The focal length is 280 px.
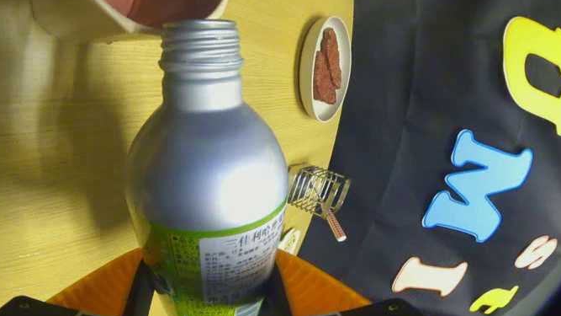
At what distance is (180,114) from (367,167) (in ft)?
2.327

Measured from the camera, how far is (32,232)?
168 mm

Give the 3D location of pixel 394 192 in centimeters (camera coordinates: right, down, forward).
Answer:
(31.7, 10.9, 71.1)

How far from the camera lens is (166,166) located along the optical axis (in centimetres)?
7.7

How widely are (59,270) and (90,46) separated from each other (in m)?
0.261

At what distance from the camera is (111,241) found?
24.5 centimetres

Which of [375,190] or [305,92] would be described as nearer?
[305,92]

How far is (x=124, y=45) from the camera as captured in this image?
0.626 feet

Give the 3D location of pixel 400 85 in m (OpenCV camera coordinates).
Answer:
(0.322, -0.203, 0.648)

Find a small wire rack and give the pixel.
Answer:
(318, 193)

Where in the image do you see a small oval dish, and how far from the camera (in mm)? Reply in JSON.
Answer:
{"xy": [325, 69], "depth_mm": 461}

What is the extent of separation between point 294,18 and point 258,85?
0.148 metres

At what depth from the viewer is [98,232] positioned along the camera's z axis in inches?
9.01

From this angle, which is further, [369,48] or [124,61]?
[369,48]

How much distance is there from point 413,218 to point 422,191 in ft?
0.294

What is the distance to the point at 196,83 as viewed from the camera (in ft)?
0.256

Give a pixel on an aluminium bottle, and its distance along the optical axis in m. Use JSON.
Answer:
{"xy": [208, 183], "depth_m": 0.078}

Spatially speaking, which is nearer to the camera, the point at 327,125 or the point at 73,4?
the point at 73,4

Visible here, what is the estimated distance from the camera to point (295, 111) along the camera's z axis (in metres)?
0.457

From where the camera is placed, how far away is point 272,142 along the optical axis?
0.318 feet
